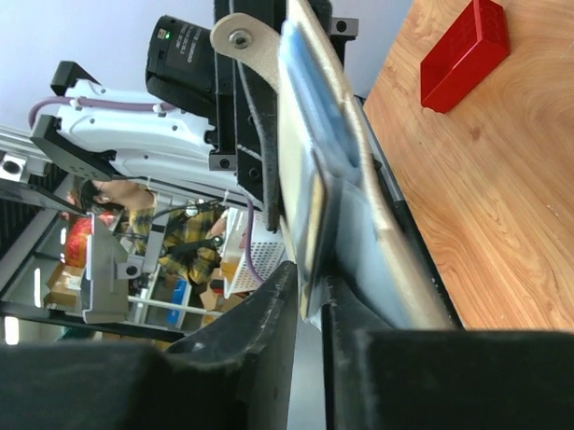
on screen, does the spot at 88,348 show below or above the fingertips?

In the frame, the spot at 88,348 is below the fingertips.

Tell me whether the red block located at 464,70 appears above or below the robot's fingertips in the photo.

The red block located at 464,70 appears above the robot's fingertips in the photo.

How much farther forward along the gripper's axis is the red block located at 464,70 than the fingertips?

Estimated 0.281 m.

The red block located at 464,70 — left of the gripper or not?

no

